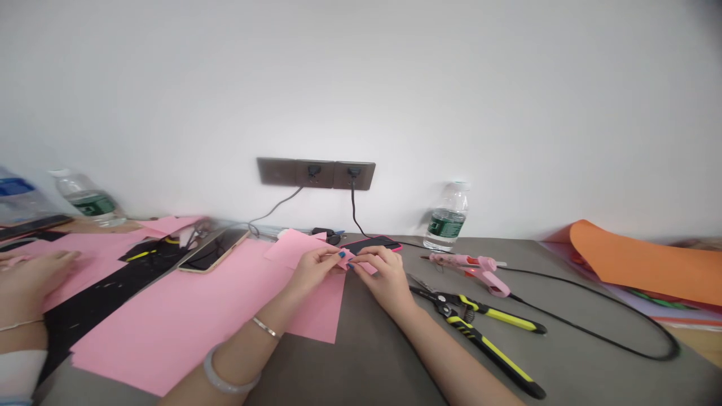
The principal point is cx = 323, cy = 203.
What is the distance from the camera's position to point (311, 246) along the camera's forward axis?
414 mm

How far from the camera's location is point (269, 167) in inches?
15.18

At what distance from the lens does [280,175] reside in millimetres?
400

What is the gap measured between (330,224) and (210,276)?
310mm

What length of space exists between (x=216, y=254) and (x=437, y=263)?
541 millimetres

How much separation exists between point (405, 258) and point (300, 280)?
254 mm

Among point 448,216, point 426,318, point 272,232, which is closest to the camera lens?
point 426,318

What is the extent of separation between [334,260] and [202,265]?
0.307 m

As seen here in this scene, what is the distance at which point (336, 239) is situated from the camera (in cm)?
46.3

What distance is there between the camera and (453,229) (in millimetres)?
391

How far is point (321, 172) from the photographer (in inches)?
15.28

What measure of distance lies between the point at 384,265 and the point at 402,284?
45 mm

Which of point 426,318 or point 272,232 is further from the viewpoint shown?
point 272,232

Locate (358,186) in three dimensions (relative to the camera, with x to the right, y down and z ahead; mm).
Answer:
(80, -51, 397)

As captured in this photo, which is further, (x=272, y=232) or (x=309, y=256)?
(x=272, y=232)

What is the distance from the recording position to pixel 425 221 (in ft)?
1.521

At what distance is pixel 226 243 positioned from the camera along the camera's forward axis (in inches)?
20.70

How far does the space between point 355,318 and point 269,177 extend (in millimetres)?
390

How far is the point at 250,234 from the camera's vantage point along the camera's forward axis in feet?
1.519

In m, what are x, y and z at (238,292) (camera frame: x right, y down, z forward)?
(-0.148, 0.206, 0.308)

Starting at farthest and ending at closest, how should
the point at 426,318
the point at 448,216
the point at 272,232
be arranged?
the point at 272,232, the point at 448,216, the point at 426,318

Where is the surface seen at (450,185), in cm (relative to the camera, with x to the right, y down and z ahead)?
(27.8, -5.3, 38.4)
